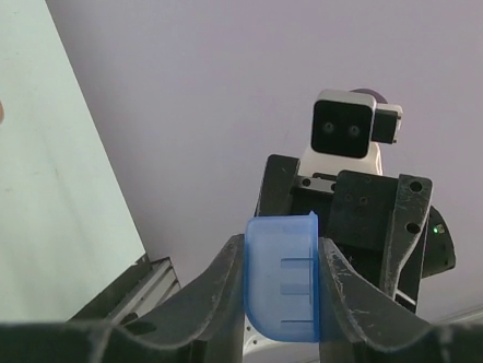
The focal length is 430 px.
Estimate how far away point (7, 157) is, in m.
0.48
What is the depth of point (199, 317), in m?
0.08
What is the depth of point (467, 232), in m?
0.81
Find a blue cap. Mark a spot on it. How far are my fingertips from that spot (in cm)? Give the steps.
Where the fingertips would meet: at (281, 236), depth ≈ 14.9 cm
Blue cap: at (281, 258), depth ≈ 13.1 cm
Forward = object depth − fingertip depth = 13.1 − 14.9 = -1.8 cm
Right of the fingertips ≈ 0.0 cm
Down from the fingertips ≈ 0.4 cm
Total distance = √(forward² + right² + down²) = √((-1.8)² + 0.0² + 0.4²) = 1.8 cm
